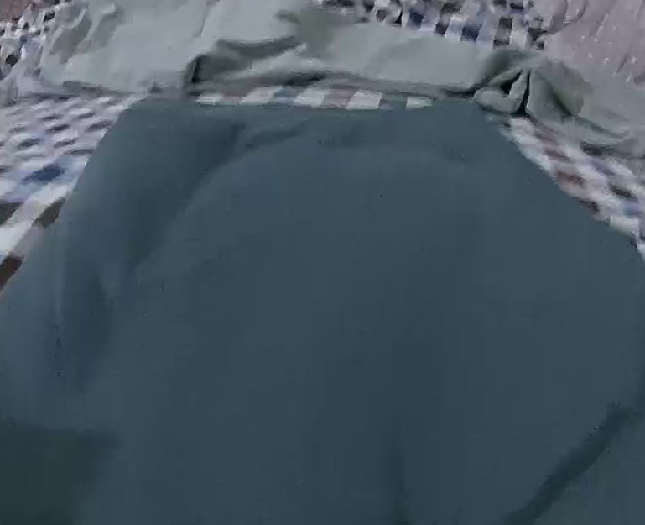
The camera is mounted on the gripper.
Find the depth of the blue-grey garment at [310, 336]. Round it.
Answer:
6 inches
Roughly how far is the pale grey garment at [286, 50] from the blue-grey garment at [310, 336] in the actual scene? Round it.
Answer:
19 inches
Which is further into the scene, the pale grey garment at [286, 50] or pixel [471, 130]?
Answer:
the pale grey garment at [286, 50]
Can you estimate how far pixel [61, 392] is from pixel [236, 141]? Round it.
Answer:
7 inches
How much distance separates the camera from pixel [174, 212]? Round it.
Answer:
8 inches
Estimate how far from the lens pixel [236, 141] is. Round it.
Answer:
11 inches
